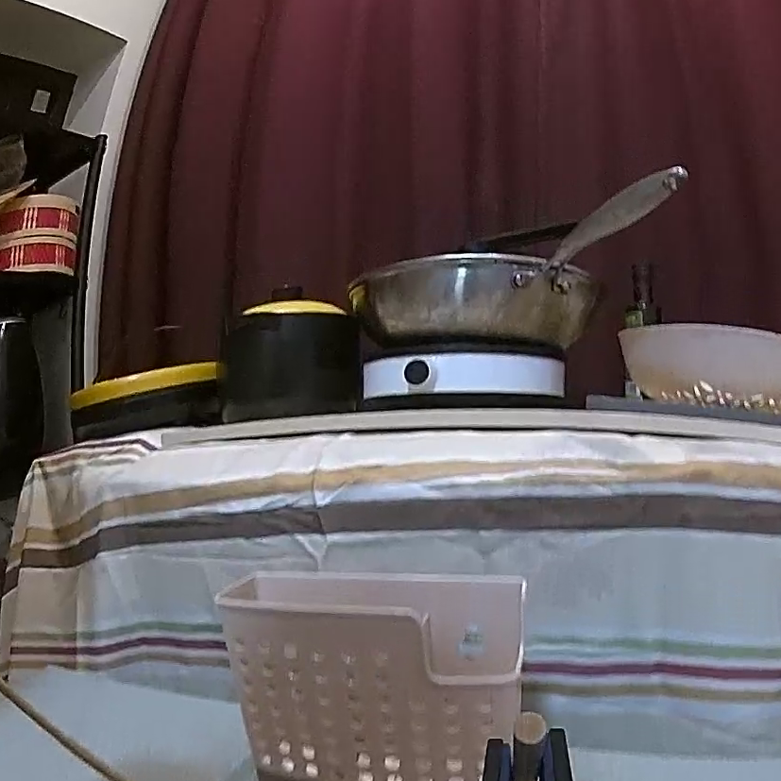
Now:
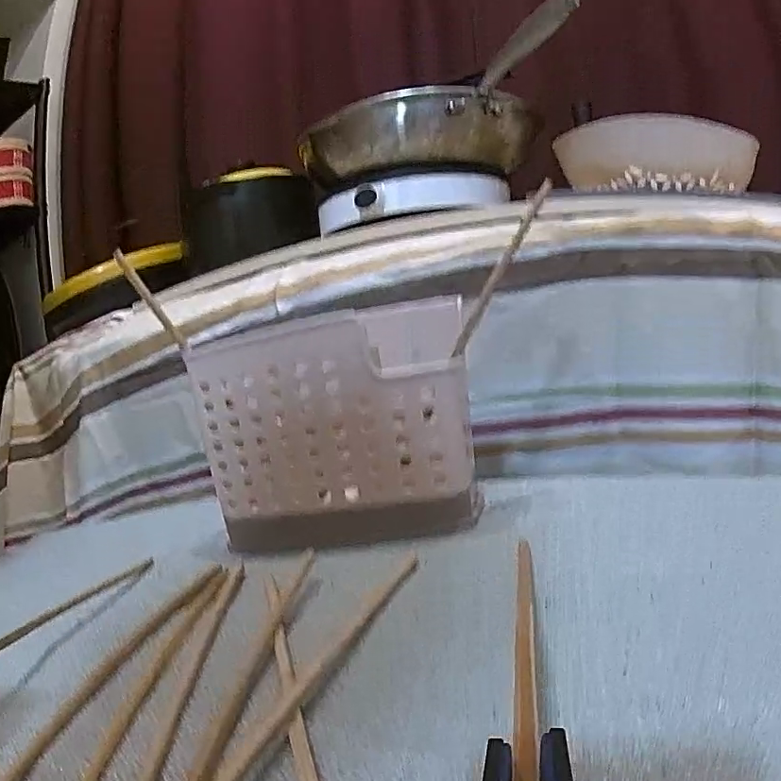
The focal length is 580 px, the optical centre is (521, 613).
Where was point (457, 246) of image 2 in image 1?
[513, 466]
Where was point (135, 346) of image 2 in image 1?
[162, 493]
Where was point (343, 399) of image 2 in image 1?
[393, 695]
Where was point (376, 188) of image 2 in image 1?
[429, 361]
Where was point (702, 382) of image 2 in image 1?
[748, 642]
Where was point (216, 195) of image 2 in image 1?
[260, 327]
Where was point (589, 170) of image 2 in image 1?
[655, 374]
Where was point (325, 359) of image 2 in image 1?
[378, 650]
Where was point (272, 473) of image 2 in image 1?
[310, 743]
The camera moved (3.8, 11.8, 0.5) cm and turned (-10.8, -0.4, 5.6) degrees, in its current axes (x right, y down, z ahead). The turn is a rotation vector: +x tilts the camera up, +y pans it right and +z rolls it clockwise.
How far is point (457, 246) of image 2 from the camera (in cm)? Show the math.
In image 1: (513, 466)
Lens distortion: too large to triangulate
Estimated depth ≈ 43.7 cm
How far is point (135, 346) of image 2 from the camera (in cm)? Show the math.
In image 1: (162, 493)
Lens distortion: too large to triangulate
Estimated depth ≈ 50.8 cm
